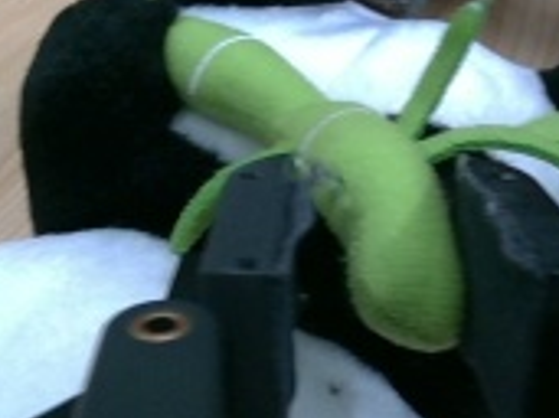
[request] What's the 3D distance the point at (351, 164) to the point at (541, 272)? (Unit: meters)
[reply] 0.038 m
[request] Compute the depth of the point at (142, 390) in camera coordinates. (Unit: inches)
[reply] 2.5 in
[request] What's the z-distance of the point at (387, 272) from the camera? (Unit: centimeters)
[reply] 9.7 cm
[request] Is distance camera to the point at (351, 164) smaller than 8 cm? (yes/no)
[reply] no
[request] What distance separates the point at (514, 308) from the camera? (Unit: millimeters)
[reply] 80 mm
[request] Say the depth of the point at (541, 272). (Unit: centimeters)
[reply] 7.5 cm
